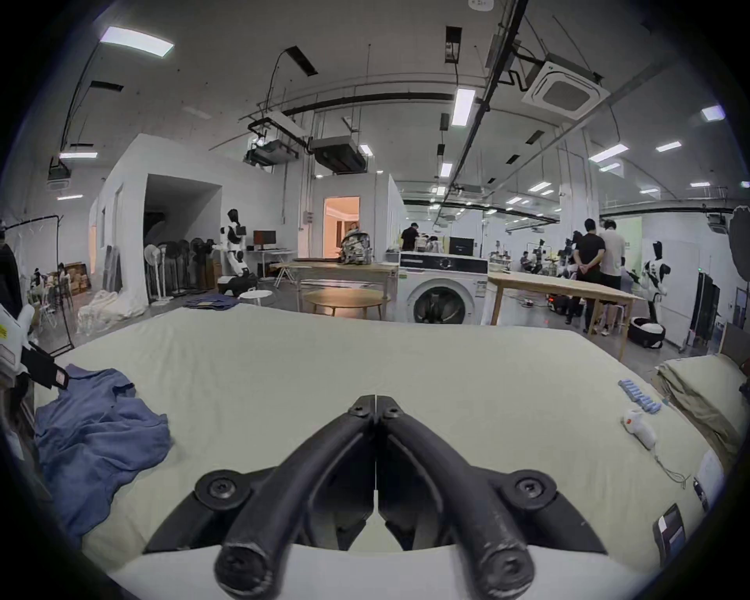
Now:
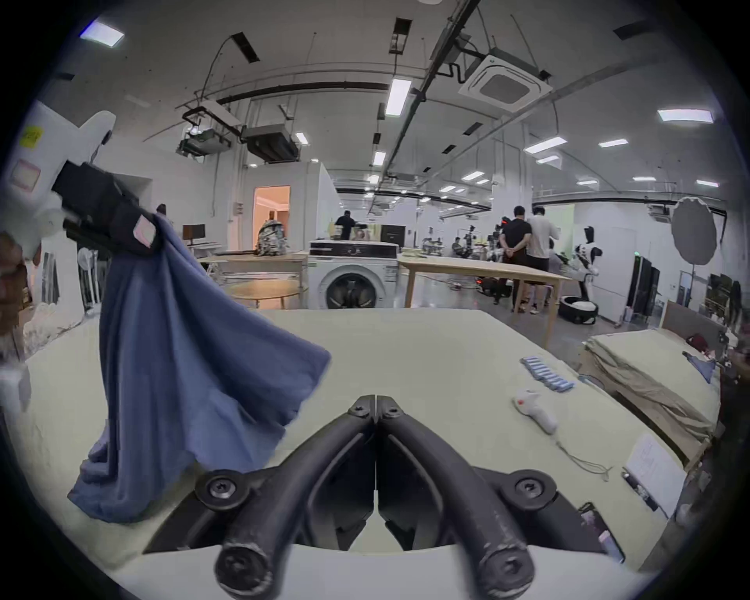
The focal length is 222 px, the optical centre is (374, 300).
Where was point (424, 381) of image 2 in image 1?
[548, 403]
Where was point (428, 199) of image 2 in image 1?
[494, 211]
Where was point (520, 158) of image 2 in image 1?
[585, 167]
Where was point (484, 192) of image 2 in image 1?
[550, 203]
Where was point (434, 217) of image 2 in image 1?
[500, 229]
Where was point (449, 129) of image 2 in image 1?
[512, 138]
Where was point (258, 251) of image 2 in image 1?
[342, 260]
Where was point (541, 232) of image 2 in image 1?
[614, 248]
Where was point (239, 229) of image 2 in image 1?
[309, 237]
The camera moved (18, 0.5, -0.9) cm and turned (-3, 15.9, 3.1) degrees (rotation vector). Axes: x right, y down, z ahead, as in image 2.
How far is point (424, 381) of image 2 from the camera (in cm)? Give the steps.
Match in image 1: (548, 403)
Lens distortion: too large to triangulate
Estimated depth ≈ 49.8 cm
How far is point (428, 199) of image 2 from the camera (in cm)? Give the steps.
Match in image 1: (494, 211)
Lens distortion: too large to triangulate
Estimated depth ≈ 802.1 cm
